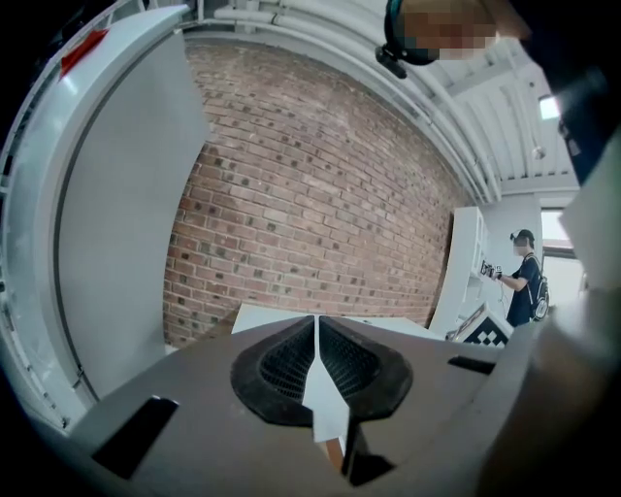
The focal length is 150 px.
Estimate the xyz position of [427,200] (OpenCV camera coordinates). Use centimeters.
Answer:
(100.3, -41.0, 106.6)

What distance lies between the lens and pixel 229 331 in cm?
63.3

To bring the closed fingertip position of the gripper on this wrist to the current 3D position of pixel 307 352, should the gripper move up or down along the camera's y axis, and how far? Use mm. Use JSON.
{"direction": "down", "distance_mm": 25}

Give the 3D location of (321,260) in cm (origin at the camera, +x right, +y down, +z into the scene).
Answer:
(4.5, 7.2, 77.2)

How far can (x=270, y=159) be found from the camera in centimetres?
64.5

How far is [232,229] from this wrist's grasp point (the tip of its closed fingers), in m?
0.647

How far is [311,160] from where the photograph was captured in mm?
712

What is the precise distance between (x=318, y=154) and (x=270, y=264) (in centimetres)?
63.4

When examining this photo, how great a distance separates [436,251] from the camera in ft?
3.798

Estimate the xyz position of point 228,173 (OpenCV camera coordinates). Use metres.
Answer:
(-0.395, -0.346, 0.588)

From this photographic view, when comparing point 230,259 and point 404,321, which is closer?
point 230,259

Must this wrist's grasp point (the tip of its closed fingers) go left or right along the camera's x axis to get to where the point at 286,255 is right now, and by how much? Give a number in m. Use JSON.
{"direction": "left", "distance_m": 0.137}

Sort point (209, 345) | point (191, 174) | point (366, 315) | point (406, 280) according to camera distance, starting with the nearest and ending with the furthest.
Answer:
1. point (209, 345)
2. point (191, 174)
3. point (366, 315)
4. point (406, 280)

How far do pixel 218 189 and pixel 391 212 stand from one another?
3.356ft

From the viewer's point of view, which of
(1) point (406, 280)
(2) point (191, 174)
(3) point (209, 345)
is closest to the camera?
(3) point (209, 345)

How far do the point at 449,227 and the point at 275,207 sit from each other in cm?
176.0

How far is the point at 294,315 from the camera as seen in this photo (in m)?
0.693

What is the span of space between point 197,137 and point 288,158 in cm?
42.7

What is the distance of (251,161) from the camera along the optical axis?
61.7 cm

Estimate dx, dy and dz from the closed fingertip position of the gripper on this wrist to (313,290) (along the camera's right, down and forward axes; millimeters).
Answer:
(-4, 182, 660)

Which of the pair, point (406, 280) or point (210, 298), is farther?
point (406, 280)

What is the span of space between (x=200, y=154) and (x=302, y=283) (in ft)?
2.711

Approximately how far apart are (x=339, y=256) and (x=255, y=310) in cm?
51.0

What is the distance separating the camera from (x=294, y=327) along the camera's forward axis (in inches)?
3.54

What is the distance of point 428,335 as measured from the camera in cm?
70.7

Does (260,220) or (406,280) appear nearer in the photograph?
(260,220)

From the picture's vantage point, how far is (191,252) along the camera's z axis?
1.840 feet
